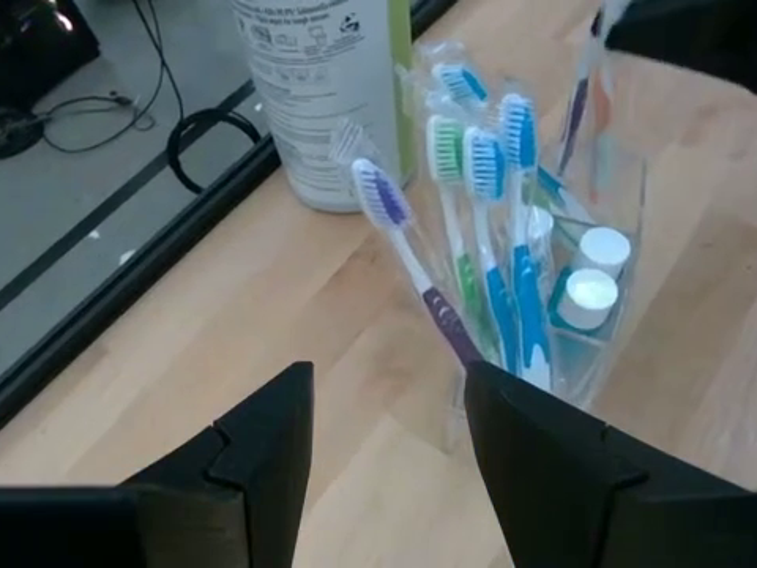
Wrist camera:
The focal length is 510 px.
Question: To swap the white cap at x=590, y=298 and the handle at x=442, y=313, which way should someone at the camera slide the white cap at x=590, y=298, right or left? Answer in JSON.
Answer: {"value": "left"}

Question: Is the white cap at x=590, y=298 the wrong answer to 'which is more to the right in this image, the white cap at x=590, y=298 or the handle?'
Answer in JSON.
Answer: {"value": "no"}

